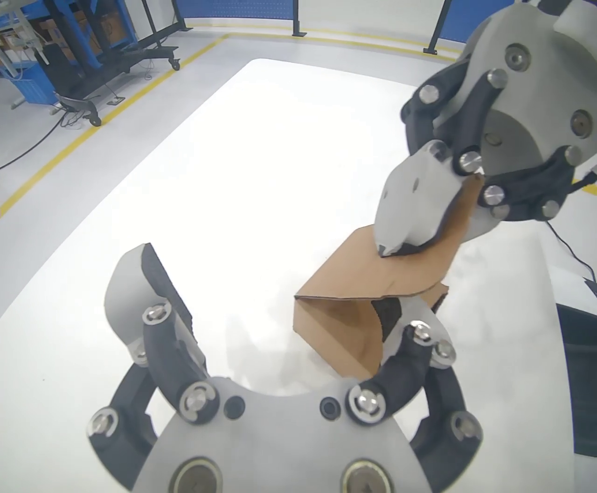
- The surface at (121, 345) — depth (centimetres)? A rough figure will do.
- Depth: 20 centimetres.
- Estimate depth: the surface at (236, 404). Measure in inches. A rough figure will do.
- That's 2 inches.
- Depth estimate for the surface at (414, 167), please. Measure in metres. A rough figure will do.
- Maybe 0.10 metres.
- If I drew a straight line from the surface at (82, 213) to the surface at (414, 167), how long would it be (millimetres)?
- About 1555 millimetres, straight-line.
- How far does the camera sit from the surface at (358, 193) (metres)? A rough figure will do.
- It's roughly 0.32 metres from the lens.
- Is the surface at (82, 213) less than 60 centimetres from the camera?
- No.
